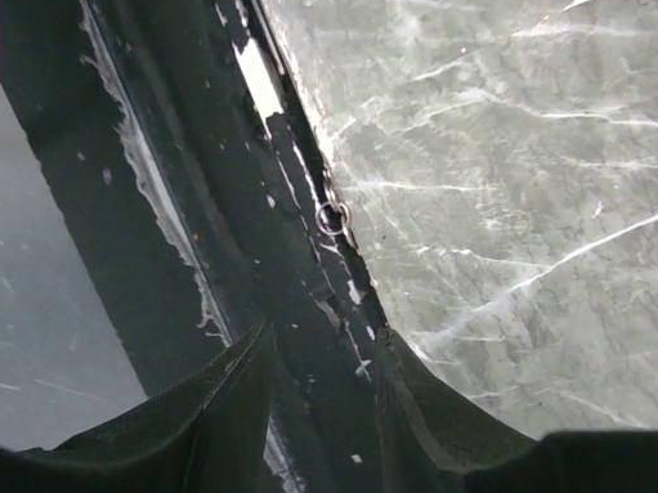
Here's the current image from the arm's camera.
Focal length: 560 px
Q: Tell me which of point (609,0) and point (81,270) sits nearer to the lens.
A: Point (609,0).
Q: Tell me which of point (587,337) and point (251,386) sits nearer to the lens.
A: Point (251,386).
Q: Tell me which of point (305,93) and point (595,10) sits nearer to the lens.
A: Point (595,10).
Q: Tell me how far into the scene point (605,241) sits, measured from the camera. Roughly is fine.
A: About 20 cm.
